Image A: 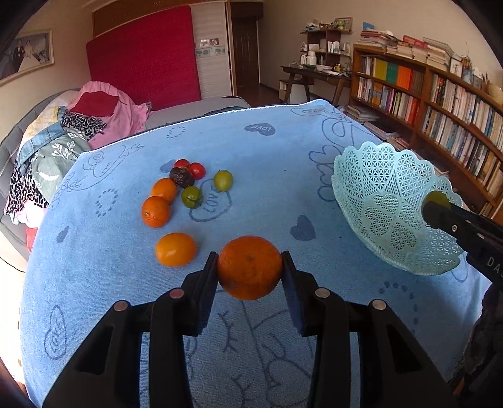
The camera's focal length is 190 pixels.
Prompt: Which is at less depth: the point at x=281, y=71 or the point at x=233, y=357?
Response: The point at x=233, y=357

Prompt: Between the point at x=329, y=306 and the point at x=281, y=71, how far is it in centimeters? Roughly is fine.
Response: ~425 centimeters

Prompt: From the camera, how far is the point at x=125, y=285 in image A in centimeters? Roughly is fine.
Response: ~17 centimeters

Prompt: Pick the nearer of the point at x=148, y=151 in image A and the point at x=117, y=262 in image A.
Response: The point at x=117, y=262 in image A

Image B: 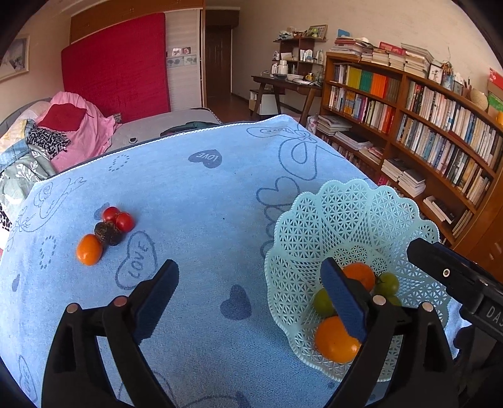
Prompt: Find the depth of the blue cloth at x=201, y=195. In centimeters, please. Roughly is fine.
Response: ~28 centimeters

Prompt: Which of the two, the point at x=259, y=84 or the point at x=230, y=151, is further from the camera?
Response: The point at x=259, y=84

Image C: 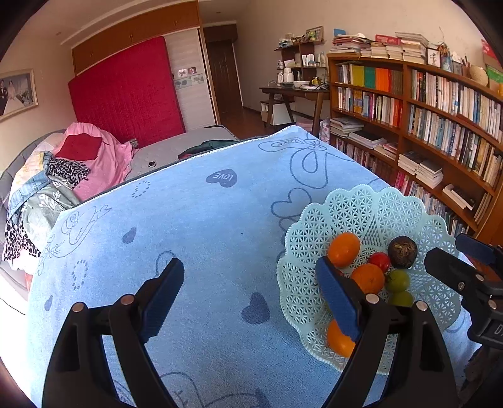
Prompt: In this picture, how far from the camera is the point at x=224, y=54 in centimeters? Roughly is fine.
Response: ~410 centimeters

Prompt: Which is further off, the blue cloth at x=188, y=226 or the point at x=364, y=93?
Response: The point at x=364, y=93

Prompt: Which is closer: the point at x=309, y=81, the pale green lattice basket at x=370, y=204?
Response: The pale green lattice basket at x=370, y=204

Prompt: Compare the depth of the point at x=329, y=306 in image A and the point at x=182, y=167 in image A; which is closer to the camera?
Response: The point at x=329, y=306 in image A

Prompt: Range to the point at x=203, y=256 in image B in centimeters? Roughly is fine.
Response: ~21 centimeters

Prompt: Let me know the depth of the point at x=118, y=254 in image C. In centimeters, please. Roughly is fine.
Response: ~26 centimeters

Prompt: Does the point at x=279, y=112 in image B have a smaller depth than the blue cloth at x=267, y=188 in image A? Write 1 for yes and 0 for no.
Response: 0

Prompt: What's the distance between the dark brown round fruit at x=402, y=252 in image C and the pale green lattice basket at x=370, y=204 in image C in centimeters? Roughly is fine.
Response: ~8 centimeters

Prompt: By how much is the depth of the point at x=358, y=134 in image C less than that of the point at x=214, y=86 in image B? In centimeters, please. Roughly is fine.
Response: 304 centimeters

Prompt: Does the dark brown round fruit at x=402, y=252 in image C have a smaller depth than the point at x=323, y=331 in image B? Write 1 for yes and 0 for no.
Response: 0

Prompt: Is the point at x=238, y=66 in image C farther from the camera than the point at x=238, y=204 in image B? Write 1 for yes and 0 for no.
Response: 1

